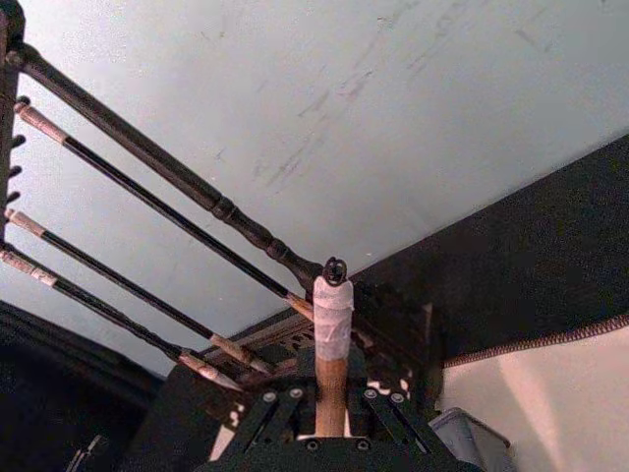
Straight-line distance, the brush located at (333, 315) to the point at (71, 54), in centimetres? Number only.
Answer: 39.4
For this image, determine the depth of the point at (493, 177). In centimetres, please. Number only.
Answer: 34.6
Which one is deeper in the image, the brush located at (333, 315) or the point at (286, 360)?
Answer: point at (286, 360)
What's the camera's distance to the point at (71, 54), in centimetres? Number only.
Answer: 36.8
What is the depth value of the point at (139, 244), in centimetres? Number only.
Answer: 58.7
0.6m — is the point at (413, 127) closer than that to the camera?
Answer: yes
